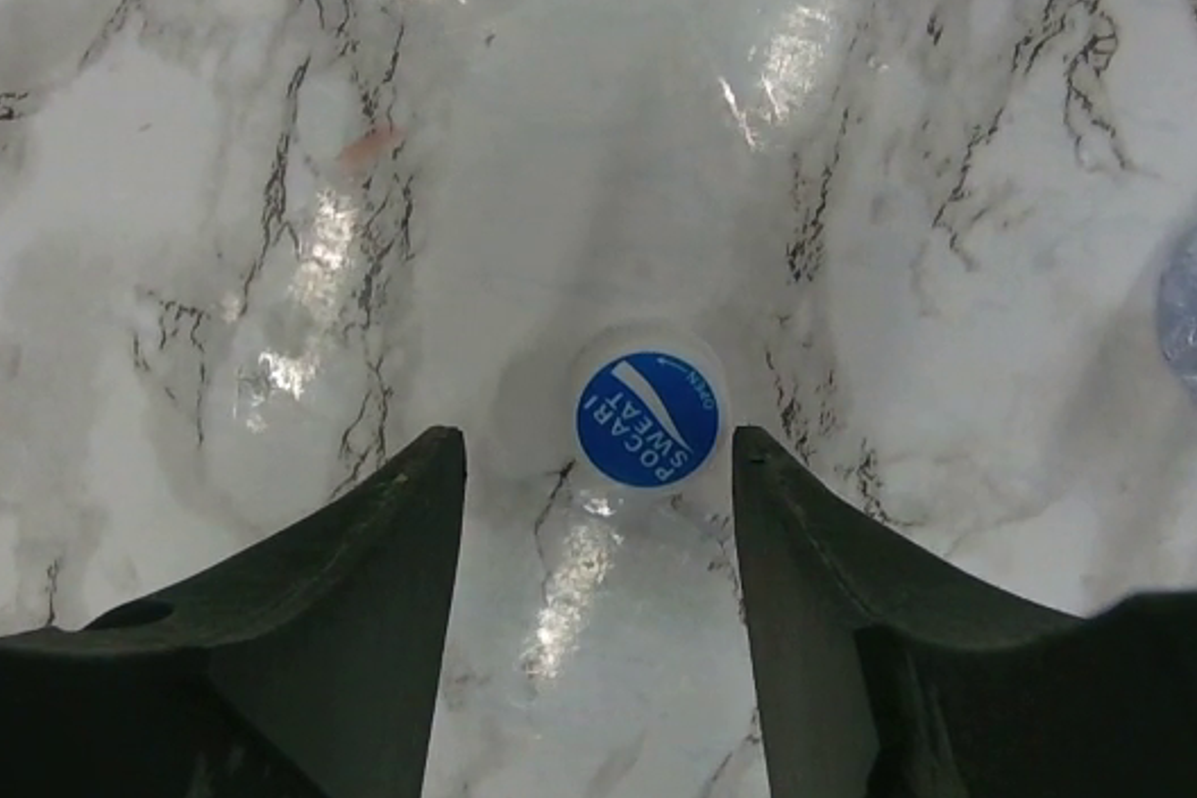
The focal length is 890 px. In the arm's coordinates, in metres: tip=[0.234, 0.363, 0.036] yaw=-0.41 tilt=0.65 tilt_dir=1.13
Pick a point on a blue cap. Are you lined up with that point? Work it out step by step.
Blue cap: at (649, 411)
Where the gripper would land, going straight down: (595, 438)
Error right in the image ≈ 0.009 m
Error up in the image ≈ 0.005 m
Image right, in the arm's axes = (cos(yaw), sin(yaw)) = (cos(-0.41), sin(-0.41)) = (0.917, -0.399)
Image up, in the arm's axes = (-sin(yaw), cos(yaw)) = (0.399, 0.917)
Move = error right · image right + error up · image up = 0.009 · (0.917, -0.399) + 0.005 · (0.399, 0.917) = (0.010, 0.001) m
Target = tip + move = (0.234, 0.363) + (0.010, 0.001) = (0.244, 0.364) m
Length of the move = √(0.010² + 0.001²) = 0.010 m
Lined up (within 0.02 m)? 0.010 < 0.02, so yes
